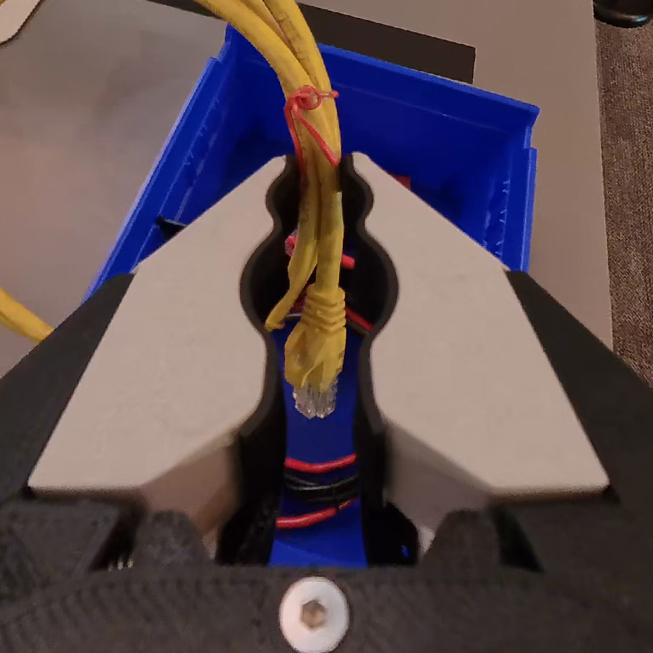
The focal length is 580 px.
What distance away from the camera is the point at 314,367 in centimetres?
16.1

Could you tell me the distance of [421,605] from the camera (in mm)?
56

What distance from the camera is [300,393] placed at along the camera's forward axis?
0.170m

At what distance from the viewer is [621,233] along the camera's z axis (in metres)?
1.293

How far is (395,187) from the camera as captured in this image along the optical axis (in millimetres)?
113

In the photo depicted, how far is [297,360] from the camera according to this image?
0.163 meters
